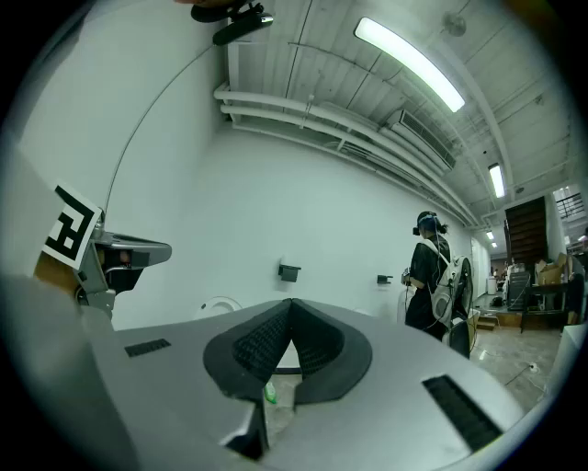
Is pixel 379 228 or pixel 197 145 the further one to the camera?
pixel 379 228

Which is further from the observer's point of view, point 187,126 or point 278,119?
point 278,119

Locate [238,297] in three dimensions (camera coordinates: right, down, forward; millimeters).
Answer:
(-537, 607, 1194)

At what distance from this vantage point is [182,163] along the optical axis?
1.016m

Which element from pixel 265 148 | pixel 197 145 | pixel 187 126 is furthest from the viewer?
pixel 265 148

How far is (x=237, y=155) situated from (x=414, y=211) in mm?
2949

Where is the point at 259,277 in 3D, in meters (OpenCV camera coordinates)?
(-0.343, 0.423, 1.281)

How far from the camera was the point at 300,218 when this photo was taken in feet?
4.920

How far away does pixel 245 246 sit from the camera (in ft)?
4.286

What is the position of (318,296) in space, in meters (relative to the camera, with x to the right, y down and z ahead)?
(0.243, 0.662, 1.371)

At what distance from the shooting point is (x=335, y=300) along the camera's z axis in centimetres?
140.3

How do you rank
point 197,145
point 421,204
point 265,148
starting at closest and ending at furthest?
point 197,145, point 265,148, point 421,204

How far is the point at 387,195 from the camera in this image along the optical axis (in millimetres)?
1904

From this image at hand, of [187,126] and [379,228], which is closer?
[187,126]

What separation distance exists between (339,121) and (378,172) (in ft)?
3.359

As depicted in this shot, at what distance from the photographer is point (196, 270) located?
1.143 m

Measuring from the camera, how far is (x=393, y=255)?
1.706 metres

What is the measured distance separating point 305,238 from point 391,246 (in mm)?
1288

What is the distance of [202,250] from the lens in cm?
119.6

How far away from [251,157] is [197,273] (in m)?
1.405

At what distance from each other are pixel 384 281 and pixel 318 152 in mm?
1936

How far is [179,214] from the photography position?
117.9 cm

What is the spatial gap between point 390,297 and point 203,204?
8.345 ft
